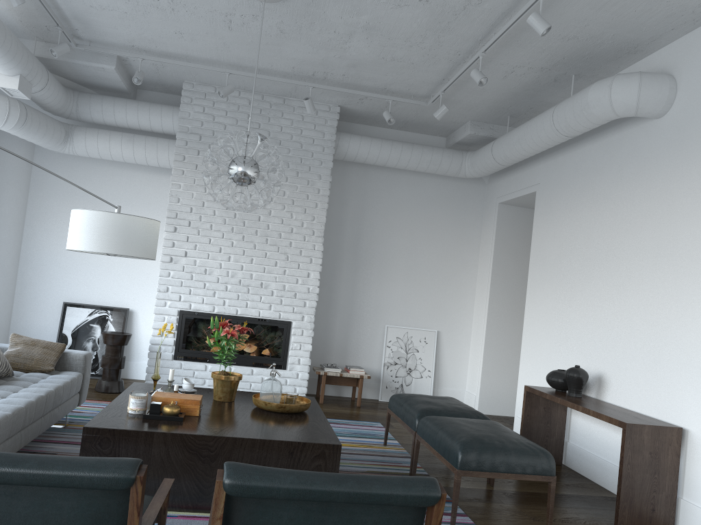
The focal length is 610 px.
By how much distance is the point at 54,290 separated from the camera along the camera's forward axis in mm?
6599

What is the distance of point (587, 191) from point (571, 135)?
0.53 meters

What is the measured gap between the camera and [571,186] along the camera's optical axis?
5.43 m

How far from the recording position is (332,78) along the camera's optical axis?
5.78 meters

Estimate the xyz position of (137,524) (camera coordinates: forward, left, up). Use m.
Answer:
(1.63, 0.57, -0.70)

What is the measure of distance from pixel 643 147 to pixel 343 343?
154 inches

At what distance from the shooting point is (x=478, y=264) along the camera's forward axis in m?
7.42

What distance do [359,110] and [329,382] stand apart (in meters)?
3.02

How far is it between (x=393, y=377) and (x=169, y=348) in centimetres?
257

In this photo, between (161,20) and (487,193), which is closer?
(161,20)

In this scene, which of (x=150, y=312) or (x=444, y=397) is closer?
(x=444, y=397)

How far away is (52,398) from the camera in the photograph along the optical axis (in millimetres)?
3801

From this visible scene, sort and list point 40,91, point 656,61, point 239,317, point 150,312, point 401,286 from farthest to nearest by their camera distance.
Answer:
point 401,286, point 150,312, point 239,317, point 40,91, point 656,61

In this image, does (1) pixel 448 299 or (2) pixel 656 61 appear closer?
(2) pixel 656 61

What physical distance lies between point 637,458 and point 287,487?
2791 millimetres

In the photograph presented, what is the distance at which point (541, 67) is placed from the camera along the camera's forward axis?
4979mm

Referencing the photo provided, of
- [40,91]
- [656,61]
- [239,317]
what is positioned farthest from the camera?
[239,317]

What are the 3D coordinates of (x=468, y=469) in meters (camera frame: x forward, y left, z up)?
(3.31, -0.64, -1.13)

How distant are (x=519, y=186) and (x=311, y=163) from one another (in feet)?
7.36

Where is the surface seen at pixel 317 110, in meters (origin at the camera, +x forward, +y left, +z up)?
(6.56, 0.35, 1.65)

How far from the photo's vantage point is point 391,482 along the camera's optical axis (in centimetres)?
173

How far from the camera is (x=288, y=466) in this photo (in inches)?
125

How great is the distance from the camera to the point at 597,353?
4742mm
